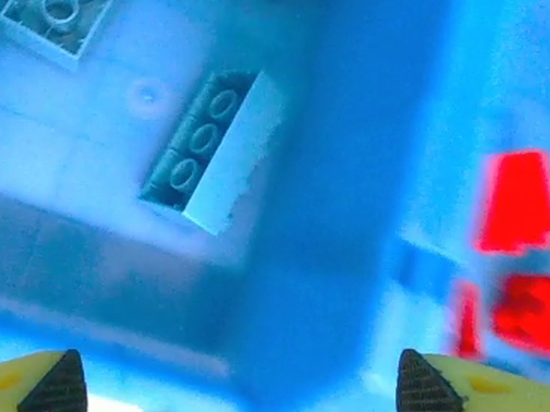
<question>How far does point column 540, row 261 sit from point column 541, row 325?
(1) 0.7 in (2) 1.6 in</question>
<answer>(2) 1.6 in</answer>
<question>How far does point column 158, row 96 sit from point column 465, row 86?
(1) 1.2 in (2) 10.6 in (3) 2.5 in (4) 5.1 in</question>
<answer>(4) 5.1 in</answer>
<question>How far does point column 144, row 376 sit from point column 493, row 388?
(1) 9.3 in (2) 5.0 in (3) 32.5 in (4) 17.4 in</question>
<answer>(2) 5.0 in</answer>
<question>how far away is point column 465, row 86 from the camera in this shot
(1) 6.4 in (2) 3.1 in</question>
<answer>(1) 6.4 in</answer>
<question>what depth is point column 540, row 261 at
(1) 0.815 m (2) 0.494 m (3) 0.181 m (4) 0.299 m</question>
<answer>(4) 0.299 m</answer>
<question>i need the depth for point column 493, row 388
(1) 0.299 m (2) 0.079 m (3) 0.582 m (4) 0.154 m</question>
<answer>(2) 0.079 m</answer>
